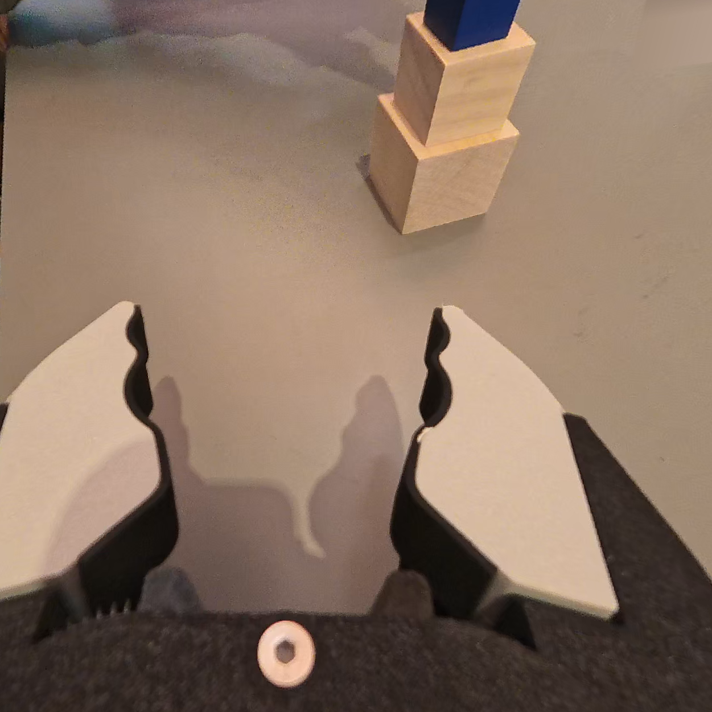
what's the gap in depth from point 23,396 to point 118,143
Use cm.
19.9 cm
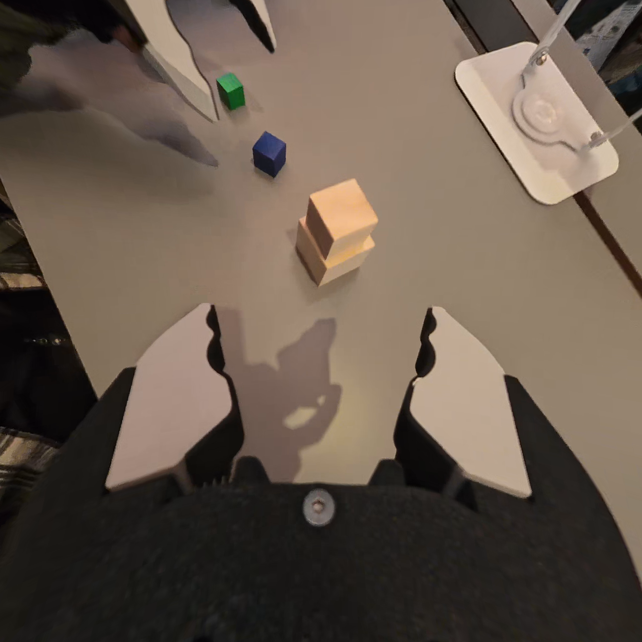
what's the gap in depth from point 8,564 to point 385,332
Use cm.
23.6 cm
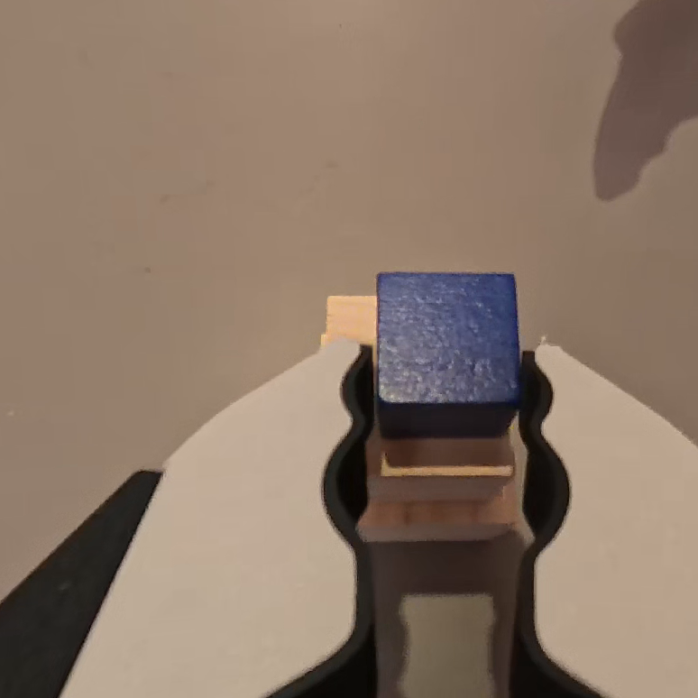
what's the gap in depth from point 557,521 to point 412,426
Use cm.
5.2 cm
